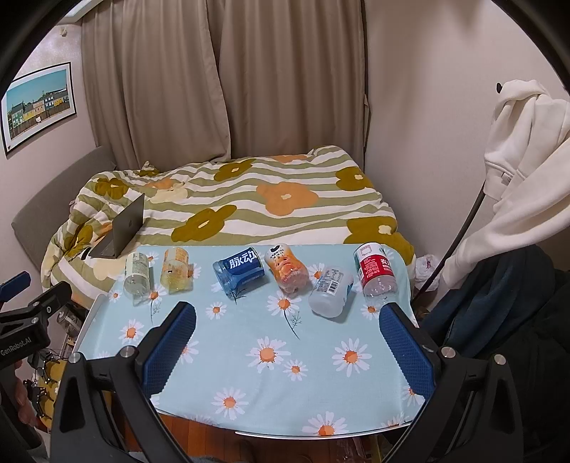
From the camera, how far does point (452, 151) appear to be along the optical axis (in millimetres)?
567

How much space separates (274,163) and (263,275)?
102.3 centimetres

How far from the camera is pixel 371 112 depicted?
1.20 m

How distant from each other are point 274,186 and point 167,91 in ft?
3.65

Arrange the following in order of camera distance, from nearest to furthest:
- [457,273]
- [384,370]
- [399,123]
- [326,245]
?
[457,273]
[384,370]
[326,245]
[399,123]

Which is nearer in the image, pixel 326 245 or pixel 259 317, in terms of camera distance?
pixel 259 317

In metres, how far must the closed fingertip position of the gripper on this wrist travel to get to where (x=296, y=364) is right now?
0.23

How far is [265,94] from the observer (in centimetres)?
124.0

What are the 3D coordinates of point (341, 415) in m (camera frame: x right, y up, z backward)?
(0.081, -0.246, -0.233)

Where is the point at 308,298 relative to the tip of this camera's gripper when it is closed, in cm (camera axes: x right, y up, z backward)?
(3.8, -5.8, -23.2)

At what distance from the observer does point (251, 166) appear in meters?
1.23

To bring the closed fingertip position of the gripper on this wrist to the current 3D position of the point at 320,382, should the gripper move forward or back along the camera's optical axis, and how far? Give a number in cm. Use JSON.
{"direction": "forward", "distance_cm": 15.0}

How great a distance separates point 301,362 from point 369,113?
59.01 inches

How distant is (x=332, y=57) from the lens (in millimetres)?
1068

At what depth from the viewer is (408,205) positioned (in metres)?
0.95

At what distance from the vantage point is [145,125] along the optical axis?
4.225 feet

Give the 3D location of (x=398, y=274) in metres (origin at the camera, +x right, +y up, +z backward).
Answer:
(0.227, -0.063, -0.394)

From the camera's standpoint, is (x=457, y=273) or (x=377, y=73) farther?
(x=377, y=73)

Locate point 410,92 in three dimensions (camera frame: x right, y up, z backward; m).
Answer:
(0.582, 0.702, -0.716)

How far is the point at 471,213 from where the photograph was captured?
14.43 inches

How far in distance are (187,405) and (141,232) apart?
0.93 m

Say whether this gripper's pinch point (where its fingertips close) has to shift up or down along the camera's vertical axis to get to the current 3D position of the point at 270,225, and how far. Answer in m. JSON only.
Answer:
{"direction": "up", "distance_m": 0.104}

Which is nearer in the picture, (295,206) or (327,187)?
(295,206)

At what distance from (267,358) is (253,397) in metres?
0.07

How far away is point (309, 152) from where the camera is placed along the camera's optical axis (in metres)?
1.59

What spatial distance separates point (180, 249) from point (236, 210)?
48.1 cm

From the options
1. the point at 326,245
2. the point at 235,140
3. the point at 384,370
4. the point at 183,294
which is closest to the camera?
the point at 384,370
